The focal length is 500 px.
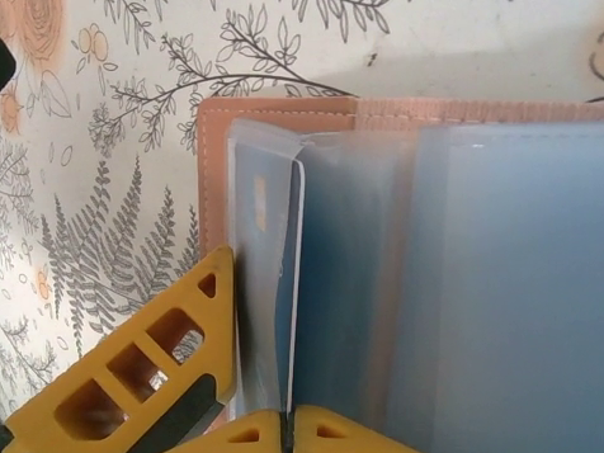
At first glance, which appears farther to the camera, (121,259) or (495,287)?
(121,259)

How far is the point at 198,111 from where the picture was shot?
0.459 feet

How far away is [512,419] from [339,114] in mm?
67

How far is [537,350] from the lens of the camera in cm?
7.8

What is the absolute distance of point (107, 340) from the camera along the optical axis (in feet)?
0.328

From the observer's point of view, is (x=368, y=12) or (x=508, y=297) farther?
(x=368, y=12)

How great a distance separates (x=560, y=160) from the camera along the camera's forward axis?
0.074m

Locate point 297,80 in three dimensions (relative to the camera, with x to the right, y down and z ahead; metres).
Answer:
(-0.001, -0.033, 0.116)

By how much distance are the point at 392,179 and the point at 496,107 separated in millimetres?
22

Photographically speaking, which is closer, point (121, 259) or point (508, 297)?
point (508, 297)

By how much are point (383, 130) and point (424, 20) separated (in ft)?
0.069

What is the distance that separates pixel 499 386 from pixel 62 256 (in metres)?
0.191

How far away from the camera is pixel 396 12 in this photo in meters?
0.098

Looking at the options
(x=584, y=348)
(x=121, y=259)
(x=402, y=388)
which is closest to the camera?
(x=584, y=348)

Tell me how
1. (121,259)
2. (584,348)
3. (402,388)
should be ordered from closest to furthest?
(584,348) → (402,388) → (121,259)

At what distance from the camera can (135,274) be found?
177 mm

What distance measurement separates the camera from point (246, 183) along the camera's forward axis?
4.77 inches

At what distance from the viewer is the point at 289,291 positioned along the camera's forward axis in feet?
0.334

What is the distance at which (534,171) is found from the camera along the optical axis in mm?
76

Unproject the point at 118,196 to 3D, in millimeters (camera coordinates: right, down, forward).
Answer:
(-65, -11, 175)

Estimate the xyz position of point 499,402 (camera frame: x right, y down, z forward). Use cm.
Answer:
(3.3, 3.0, 8.3)

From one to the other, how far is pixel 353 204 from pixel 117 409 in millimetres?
66

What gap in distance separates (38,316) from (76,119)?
0.115 m
